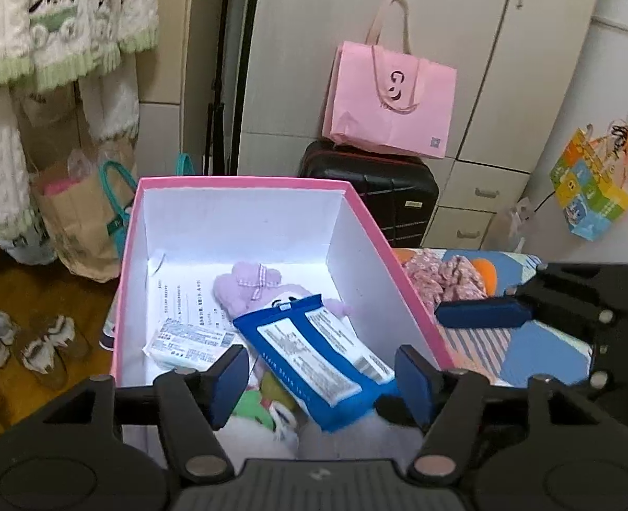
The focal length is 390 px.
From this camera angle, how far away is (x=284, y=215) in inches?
15.23

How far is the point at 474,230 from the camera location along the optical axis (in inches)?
54.94

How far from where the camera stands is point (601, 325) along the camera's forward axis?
139 mm

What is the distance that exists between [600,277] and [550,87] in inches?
47.18

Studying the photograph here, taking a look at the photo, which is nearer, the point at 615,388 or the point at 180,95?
the point at 615,388

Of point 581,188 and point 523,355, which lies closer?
point 523,355

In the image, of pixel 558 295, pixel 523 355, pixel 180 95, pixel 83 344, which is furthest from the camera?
pixel 180 95

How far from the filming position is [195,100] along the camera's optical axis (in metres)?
1.125

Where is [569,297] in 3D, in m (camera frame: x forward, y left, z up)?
(0.164, -0.127, -0.021)

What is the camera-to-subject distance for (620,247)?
0.823 meters

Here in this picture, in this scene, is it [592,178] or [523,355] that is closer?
[523,355]

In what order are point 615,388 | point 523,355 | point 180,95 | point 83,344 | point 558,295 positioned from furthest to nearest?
point 180,95
point 83,344
point 523,355
point 558,295
point 615,388

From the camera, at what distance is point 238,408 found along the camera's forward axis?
25.0 cm

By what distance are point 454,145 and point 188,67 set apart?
0.848 metres

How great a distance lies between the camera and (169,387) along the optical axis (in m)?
0.091

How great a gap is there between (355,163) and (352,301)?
64.7 centimetres

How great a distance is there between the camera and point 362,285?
35.5 centimetres

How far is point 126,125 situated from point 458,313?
1.104m

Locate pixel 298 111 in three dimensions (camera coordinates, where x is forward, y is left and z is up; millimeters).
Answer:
(1024, 44, 395)

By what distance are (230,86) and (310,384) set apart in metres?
1.090

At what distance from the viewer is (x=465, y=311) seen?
0.206 metres

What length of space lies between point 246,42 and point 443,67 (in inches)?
20.33

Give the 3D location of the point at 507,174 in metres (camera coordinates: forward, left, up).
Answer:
(1.242, -0.683, 0.287)
